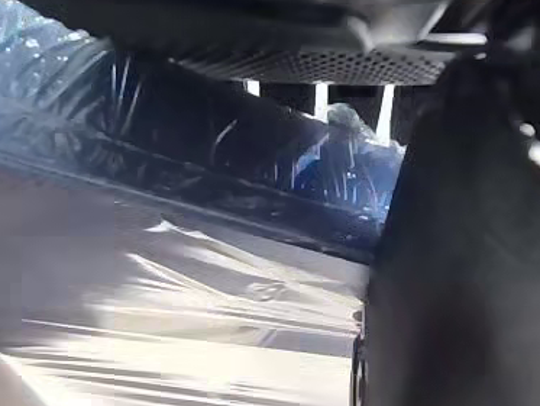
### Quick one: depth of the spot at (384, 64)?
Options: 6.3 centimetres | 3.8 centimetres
6.3 centimetres

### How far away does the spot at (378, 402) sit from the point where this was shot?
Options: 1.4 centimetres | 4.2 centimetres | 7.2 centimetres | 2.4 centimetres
7.2 centimetres

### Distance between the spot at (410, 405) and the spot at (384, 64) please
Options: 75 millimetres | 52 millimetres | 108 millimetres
52 millimetres

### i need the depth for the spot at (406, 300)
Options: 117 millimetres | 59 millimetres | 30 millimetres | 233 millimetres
59 millimetres

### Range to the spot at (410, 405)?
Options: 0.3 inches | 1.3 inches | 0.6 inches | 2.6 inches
2.6 inches

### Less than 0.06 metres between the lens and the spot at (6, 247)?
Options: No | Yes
No

